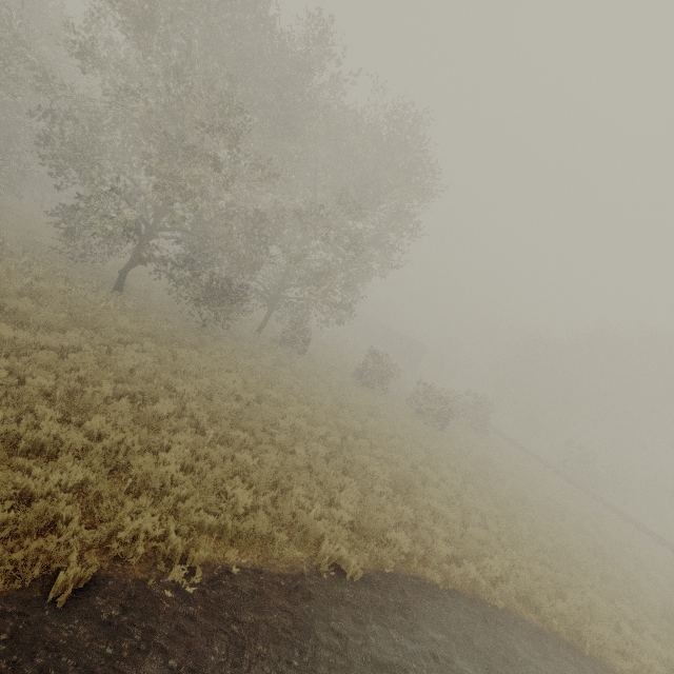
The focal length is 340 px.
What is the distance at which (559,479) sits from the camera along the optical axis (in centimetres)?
2591

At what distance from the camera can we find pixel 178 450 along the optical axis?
25.5ft

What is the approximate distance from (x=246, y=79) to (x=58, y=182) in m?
29.9

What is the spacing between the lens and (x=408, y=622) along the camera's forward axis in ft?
21.8

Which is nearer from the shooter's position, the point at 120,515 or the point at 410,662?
the point at 120,515

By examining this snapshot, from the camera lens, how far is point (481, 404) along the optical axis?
30469 mm

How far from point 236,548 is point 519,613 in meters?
7.58

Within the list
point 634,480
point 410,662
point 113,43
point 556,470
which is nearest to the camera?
point 410,662

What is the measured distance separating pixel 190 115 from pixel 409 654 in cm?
1878

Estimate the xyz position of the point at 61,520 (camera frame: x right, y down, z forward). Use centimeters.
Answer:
(-424, 283, 519)

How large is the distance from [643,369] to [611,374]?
4209mm

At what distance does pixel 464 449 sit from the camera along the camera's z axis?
67.3 feet

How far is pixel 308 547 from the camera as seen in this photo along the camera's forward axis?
728 cm

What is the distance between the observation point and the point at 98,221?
14602 millimetres

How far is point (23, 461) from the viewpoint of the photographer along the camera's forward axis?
5.75 metres

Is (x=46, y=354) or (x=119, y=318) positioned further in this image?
(x=119, y=318)

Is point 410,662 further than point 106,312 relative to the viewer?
No

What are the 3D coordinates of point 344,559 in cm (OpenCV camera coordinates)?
(17, 476, 720)

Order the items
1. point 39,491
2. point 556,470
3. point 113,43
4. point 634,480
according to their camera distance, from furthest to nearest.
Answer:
1. point 634,480
2. point 556,470
3. point 113,43
4. point 39,491

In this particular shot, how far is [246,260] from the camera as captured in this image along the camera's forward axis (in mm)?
19062

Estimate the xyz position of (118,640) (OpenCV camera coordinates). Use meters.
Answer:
(-2.73, 3.79, 4.21)

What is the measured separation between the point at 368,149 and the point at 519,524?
68.4 feet

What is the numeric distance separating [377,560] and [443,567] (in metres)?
2.07
